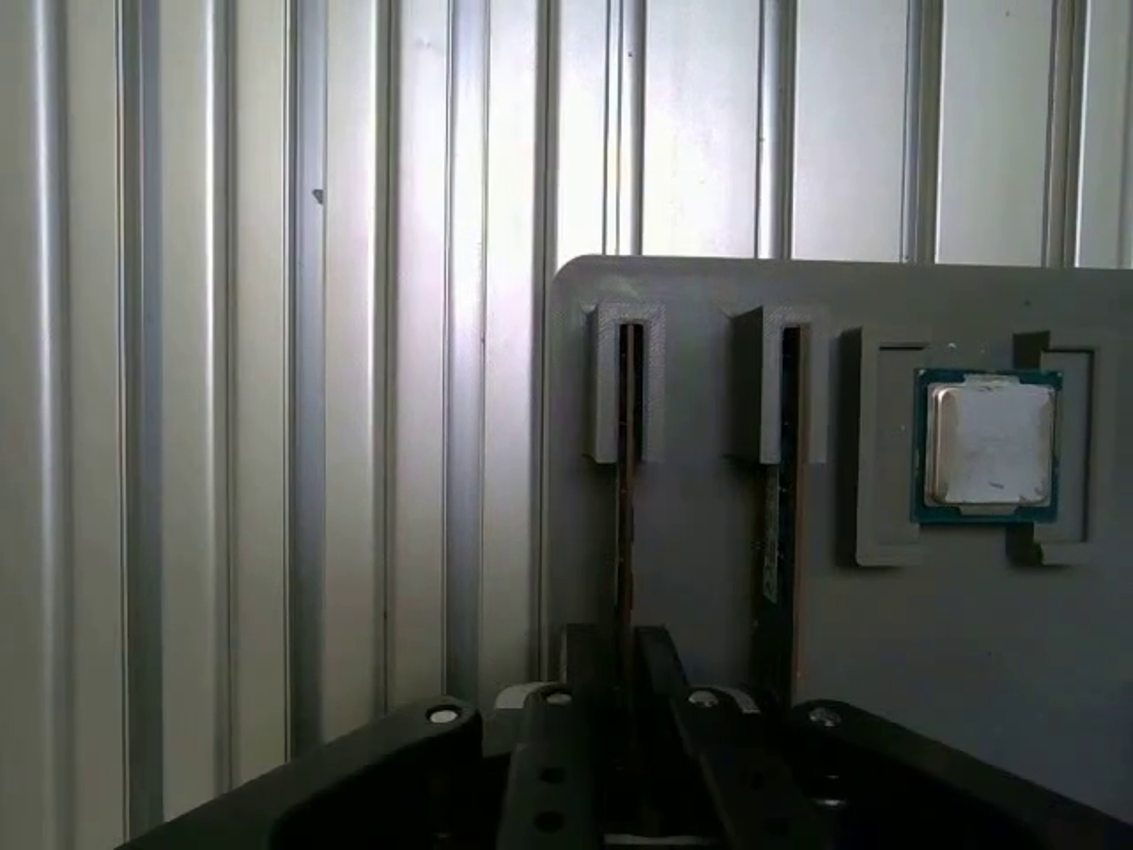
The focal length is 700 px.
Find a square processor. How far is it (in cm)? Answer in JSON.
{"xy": [985, 459], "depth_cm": 16.5}
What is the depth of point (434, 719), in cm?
10.6
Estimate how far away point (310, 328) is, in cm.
17.2
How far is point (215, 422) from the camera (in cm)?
17.1
